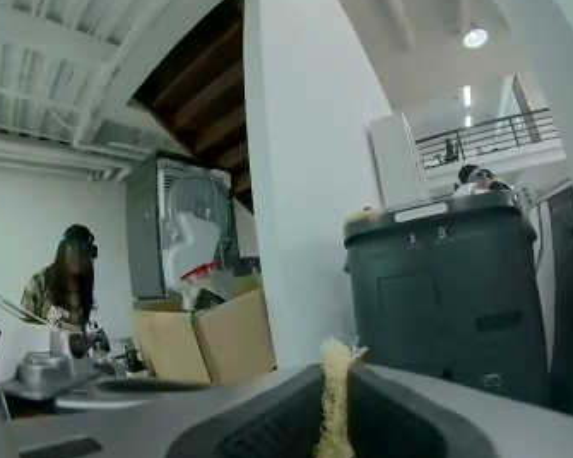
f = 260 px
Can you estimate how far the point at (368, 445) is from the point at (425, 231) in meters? Somewhere around 0.61 m.
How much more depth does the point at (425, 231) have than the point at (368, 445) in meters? Estimated 0.51 m.
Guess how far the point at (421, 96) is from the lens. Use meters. Roughly 4.24 m from the viewpoint.
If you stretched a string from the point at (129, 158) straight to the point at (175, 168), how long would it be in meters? Somewhere around 1.58 m.
